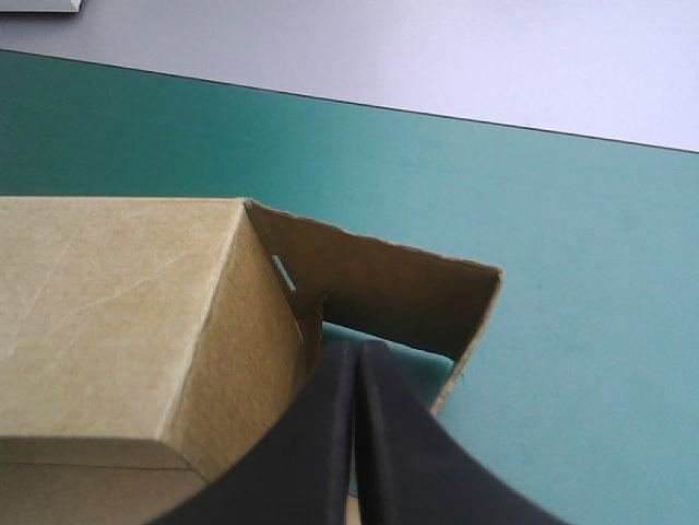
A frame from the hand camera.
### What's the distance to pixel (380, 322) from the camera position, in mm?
Pixel (380, 322) sits about 350 mm away.

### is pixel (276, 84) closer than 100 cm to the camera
Yep

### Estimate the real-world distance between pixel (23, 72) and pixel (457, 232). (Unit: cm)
My estimate is 42.1 cm.

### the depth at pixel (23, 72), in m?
The depth is 0.504 m.

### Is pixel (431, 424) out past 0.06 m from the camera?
Yep

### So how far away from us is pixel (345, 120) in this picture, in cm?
It's roughly 46.3 cm from the lens.

